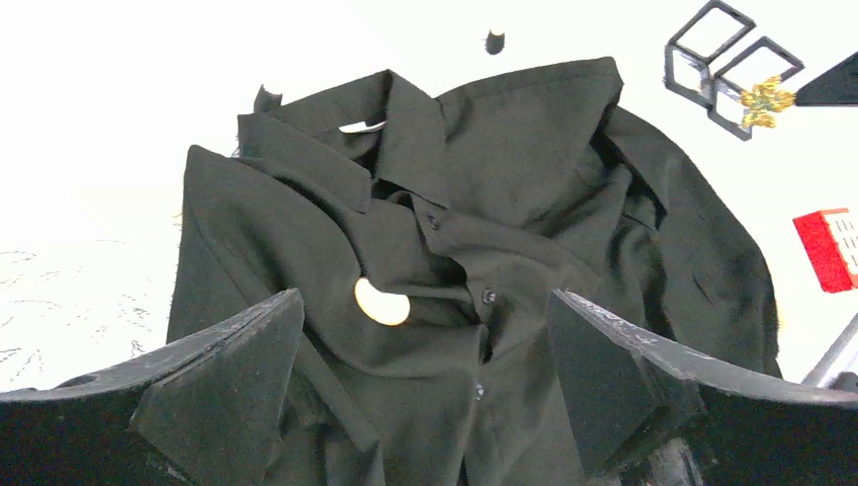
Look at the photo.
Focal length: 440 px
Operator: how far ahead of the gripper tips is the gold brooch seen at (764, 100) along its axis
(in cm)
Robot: 25.4 centimetres
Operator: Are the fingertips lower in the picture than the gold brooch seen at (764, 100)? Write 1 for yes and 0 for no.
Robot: 1
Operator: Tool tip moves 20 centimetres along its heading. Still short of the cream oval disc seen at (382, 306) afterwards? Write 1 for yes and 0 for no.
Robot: 0
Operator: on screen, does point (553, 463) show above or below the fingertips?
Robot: below
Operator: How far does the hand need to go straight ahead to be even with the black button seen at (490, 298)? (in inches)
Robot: 3.7 inches
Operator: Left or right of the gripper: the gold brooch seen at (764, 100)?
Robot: right
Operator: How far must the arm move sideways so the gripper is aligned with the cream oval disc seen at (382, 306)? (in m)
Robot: left 0.032 metres
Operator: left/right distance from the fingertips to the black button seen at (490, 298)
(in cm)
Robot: right 4.5 centimetres
